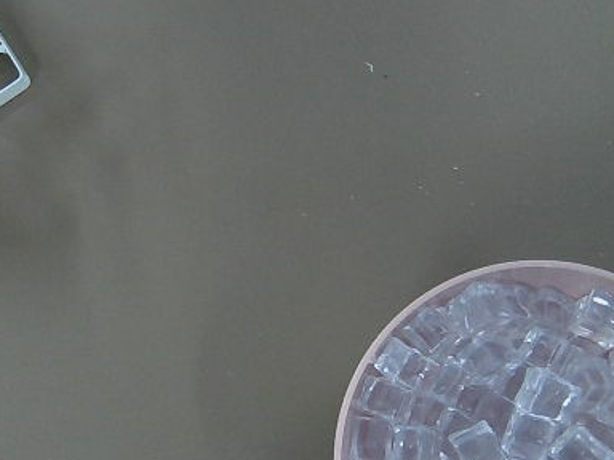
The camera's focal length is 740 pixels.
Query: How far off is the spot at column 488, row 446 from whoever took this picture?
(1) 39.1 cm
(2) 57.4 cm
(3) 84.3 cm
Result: 1
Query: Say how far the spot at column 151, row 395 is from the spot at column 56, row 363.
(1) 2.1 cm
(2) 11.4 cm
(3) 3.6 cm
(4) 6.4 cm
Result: 4
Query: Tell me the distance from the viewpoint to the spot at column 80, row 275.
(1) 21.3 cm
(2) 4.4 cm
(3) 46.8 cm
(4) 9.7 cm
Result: 3
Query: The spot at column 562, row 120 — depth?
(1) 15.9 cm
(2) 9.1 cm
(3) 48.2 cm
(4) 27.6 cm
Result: 3
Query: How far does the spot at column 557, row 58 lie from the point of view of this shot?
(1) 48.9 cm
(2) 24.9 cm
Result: 1
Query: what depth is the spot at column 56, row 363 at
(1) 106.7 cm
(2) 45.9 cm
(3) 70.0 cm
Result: 2
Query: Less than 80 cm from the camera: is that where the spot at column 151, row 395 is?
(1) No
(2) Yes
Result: 2
